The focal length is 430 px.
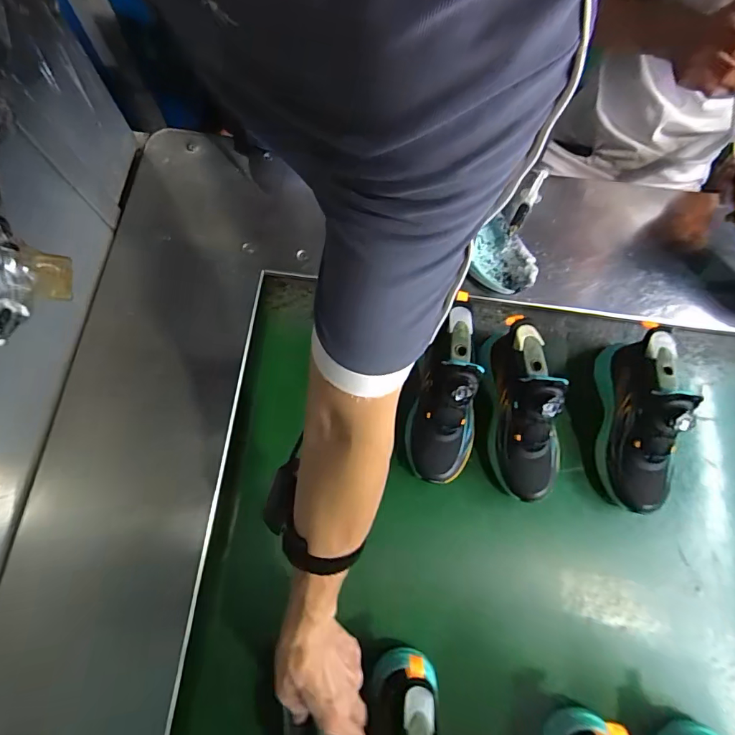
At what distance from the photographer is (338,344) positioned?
257 millimetres

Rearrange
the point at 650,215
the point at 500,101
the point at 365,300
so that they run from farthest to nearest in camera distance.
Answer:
the point at 650,215 → the point at 365,300 → the point at 500,101

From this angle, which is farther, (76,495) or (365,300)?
(76,495)

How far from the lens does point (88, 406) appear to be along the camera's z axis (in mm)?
583

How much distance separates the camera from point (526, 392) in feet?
1.858

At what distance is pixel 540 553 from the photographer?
0.644m

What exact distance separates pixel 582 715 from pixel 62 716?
0.614m

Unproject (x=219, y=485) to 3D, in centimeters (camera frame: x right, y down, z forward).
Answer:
(-19.9, 15.0, 56.6)

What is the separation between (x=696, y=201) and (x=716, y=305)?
0.815ft

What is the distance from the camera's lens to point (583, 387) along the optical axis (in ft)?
2.239

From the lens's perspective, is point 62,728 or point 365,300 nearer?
point 365,300

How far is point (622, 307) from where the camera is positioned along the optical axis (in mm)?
710

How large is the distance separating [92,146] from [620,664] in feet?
3.164

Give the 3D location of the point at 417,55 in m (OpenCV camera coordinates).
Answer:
(0.017, -0.109, 0.140)

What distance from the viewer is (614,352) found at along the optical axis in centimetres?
66.5

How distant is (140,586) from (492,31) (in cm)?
71.6

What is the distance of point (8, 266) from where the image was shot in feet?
0.647

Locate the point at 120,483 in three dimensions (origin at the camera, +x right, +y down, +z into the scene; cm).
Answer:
(-34.9, 15.8, 58.6)

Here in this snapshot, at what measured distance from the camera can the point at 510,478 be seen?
0.607m

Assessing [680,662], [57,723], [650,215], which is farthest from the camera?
[650,215]

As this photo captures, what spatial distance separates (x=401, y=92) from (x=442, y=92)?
0.048 ft

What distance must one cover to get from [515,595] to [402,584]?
0.485 feet

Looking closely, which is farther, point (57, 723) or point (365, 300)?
point (57, 723)
